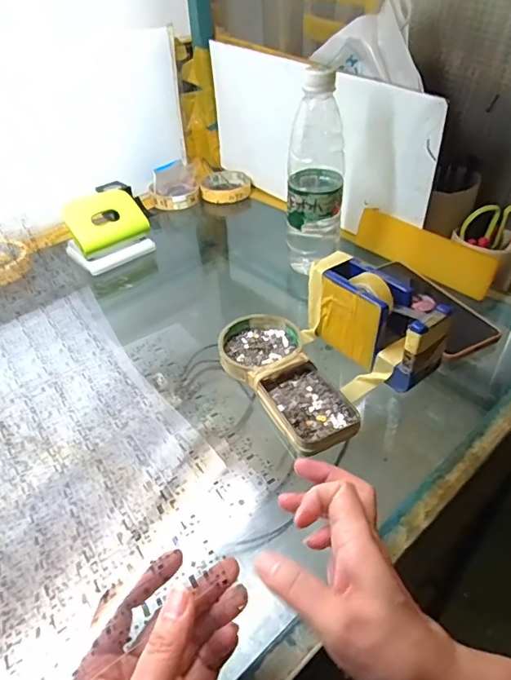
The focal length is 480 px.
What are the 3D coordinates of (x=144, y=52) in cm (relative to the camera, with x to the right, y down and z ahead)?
(-17.3, -45.0, 74.4)

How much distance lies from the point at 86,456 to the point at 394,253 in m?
0.456

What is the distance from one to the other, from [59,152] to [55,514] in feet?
1.948

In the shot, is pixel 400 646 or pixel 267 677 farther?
pixel 267 677

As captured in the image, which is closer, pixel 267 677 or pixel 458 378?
pixel 267 677

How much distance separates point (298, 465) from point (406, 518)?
0.099m

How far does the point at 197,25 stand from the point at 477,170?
1.563ft

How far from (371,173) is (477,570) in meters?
0.974

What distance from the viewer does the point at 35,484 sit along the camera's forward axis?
1.241 ft

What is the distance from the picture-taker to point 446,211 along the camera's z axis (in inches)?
25.99

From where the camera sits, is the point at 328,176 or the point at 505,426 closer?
the point at 505,426

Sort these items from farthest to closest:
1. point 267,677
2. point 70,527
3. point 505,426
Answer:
point 505,426 > point 70,527 > point 267,677

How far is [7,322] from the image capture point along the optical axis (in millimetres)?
551

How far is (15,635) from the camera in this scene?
0.268 meters

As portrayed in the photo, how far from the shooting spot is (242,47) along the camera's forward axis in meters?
0.693

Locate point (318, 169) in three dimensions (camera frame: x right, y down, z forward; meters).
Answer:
(0.076, -0.206, 0.573)

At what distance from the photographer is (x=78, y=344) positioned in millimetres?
520

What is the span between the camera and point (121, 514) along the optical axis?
0.308m

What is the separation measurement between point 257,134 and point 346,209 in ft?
0.701

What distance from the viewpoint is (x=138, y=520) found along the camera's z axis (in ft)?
0.977

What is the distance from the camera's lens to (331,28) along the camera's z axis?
0.758 meters

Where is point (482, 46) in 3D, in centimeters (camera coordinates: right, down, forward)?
(27.9, -36.2, 58.4)

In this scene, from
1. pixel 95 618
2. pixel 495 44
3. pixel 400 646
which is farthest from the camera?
pixel 495 44
